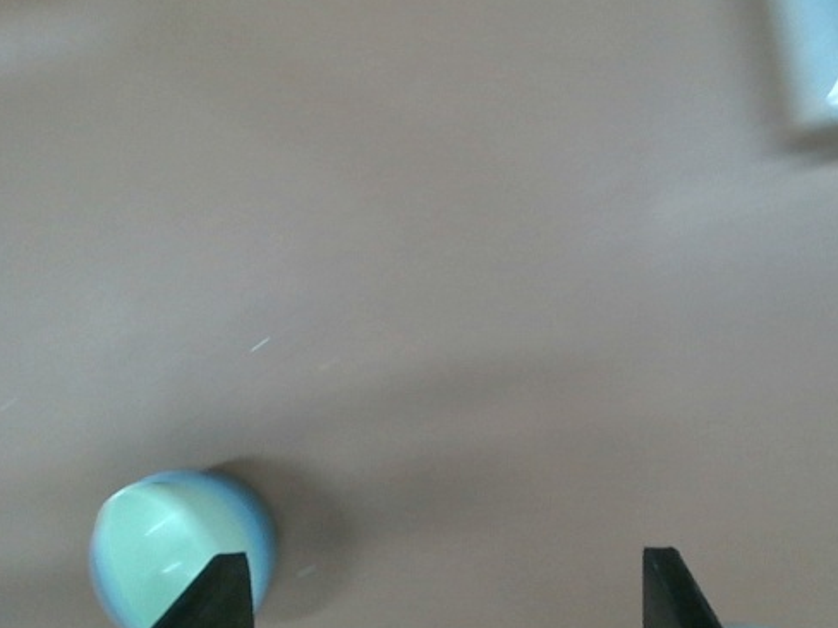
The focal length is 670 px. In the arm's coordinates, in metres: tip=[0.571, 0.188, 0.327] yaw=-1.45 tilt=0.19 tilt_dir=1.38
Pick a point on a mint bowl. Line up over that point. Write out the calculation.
Mint bowl: pixel (160, 549)
Spot straight below the gripper: (556, 374)
Error right in the picture ≈ -0.267 m
Error up in the picture ≈ -0.113 m
Picture right, in the arm's axes = (cos(yaw), sin(yaw)) = (cos(-1.45), sin(-1.45)) = (0.121, -0.993)
Picture up, in the arm's axes = (-sin(yaw), cos(yaw)) = (0.993, 0.121)
Move = error right * picture right + error up * picture up = -0.267 * (0.121, -0.993) + (-0.113) * (0.993, 0.121) = (-0.145, 0.251) m
New position = tip + move = (0.571, 0.188) + (-0.145, 0.251) = (0.426, 0.439) m
Distance to move = sqrt((-0.145)^2 + 0.251^2) = 0.290 m
Lined up already (within 0.02 m)? 0.290 >= 0.02, so no
